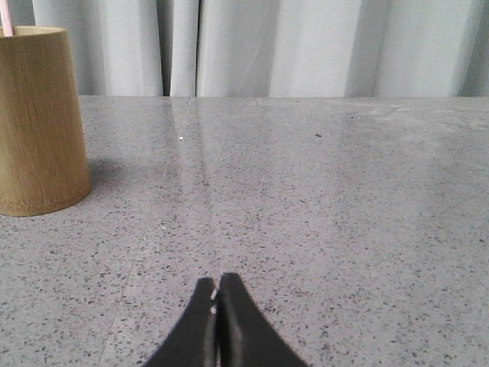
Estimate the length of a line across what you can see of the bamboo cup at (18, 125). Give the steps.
Physical size ≈ 12.5 cm
Endpoints: (5, 37), (33, 214)
Size in the image = √((33 - 5)² + (214 - 37)²) = 179 px
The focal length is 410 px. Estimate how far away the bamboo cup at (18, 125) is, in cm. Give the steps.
Depth = focal length × physical size / size in the image = 410 × 12.5 / 179 = 28.6 cm
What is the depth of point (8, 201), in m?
0.311
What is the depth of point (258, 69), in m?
0.670
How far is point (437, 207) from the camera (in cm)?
33.2
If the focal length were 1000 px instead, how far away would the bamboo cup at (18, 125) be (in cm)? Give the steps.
Depth = focal length × physical size / size in the image = 1000 × 12.5 / 179 = 69.8 cm
